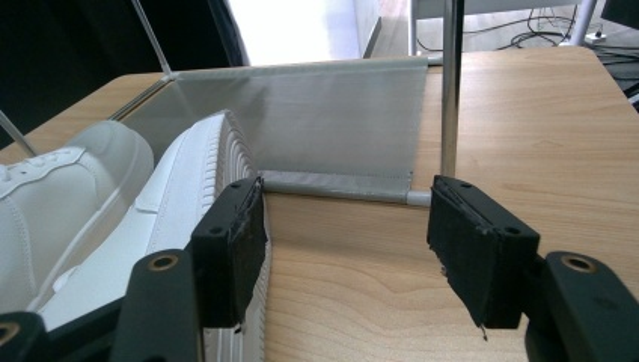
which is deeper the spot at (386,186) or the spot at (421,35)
the spot at (421,35)
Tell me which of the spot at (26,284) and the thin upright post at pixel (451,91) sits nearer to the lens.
the thin upright post at pixel (451,91)
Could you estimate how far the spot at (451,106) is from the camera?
0.198 m
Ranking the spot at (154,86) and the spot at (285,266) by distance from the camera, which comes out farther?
the spot at (154,86)
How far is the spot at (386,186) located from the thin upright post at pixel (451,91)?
0.106 m
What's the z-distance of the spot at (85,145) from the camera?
0.305 m
